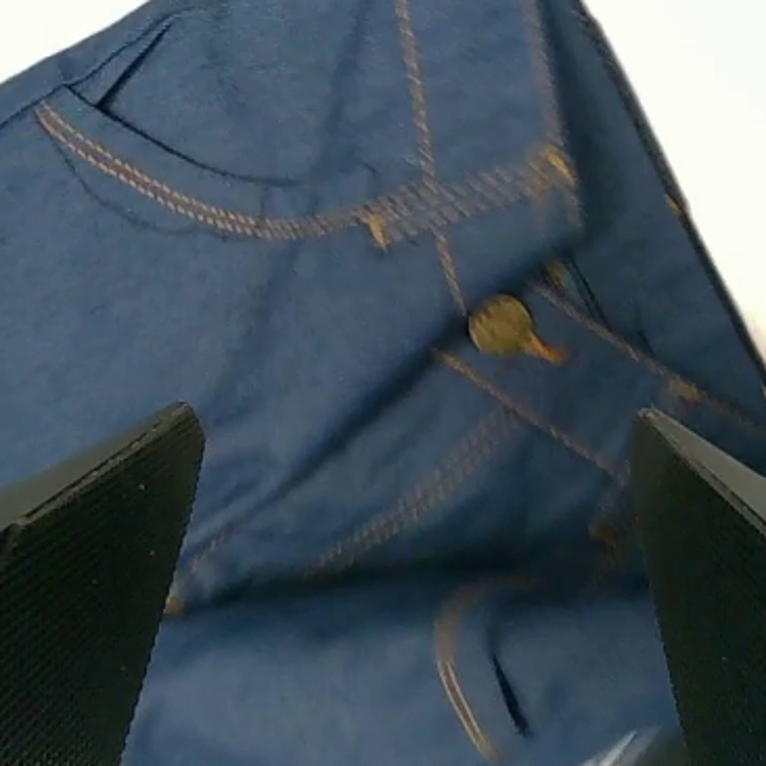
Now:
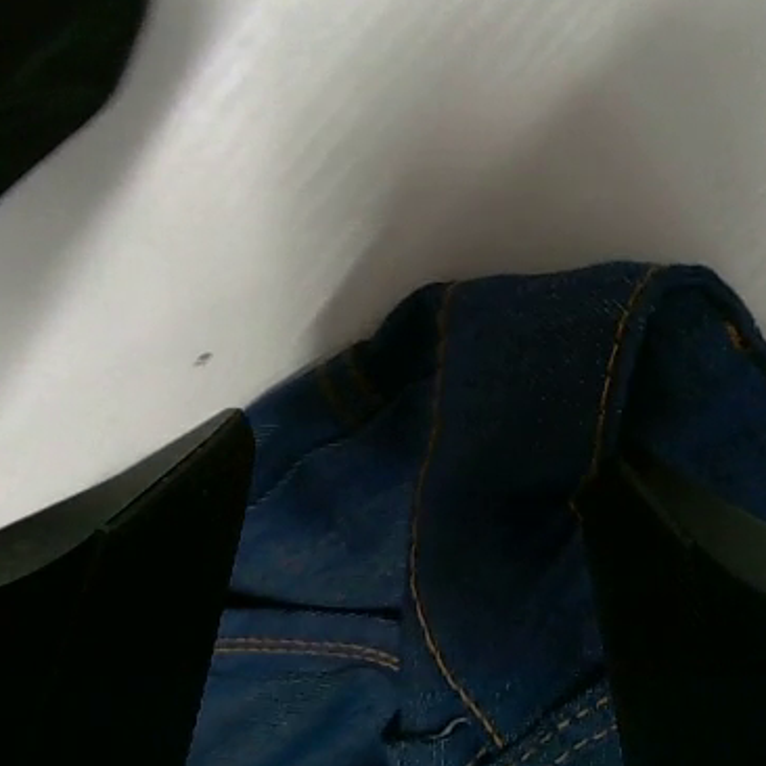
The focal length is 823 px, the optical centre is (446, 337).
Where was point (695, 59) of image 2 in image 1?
out of view
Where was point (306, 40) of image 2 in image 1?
out of view
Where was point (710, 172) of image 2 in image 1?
out of view
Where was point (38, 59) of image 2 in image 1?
out of view
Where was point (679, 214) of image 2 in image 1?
out of view
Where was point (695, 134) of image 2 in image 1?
out of view
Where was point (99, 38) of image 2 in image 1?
out of view
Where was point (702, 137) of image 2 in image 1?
out of view
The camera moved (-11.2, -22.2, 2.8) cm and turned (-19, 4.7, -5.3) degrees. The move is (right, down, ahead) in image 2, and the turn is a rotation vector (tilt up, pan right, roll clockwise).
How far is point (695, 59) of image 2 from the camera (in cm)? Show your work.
Same point in image 1: out of view, so can't triangulate
Estimated depth ~ 13.7 cm
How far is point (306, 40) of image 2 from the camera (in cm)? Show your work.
Same point in image 1: out of view, so can't triangulate
Estimated depth ~ 13.8 cm
